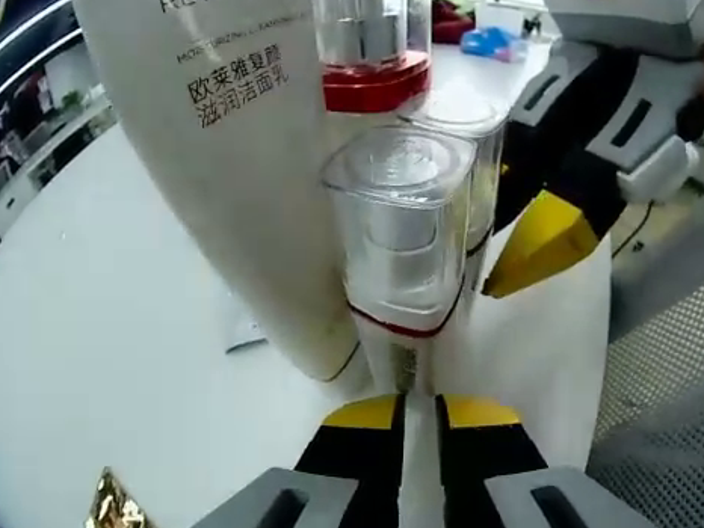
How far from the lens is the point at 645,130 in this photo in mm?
67

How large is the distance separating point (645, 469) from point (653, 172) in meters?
0.154

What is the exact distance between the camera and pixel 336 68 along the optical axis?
0.267ft

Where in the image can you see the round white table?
(92, 340)

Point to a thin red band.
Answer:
[417, 334]

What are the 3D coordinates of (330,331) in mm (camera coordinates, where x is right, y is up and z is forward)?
(-8, -22, 106)

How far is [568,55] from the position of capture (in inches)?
4.08

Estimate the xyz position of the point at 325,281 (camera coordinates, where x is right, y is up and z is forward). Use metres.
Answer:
(-0.008, -0.005, 0.093)

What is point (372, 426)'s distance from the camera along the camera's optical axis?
8.7cm

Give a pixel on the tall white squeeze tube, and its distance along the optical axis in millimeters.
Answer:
(236, 113), 51 millimeters

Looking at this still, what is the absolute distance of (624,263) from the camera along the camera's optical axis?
6.38 inches

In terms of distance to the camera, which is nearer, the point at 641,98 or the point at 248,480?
the point at 641,98

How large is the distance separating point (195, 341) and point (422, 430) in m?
0.145

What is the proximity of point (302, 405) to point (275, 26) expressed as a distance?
0.507 ft

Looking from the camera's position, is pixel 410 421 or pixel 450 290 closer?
pixel 450 290

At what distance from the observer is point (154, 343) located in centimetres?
18.7

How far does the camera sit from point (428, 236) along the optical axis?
59 millimetres

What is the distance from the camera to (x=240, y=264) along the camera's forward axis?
7.1 centimetres

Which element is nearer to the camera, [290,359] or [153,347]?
[290,359]

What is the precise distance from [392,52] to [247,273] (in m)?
0.074
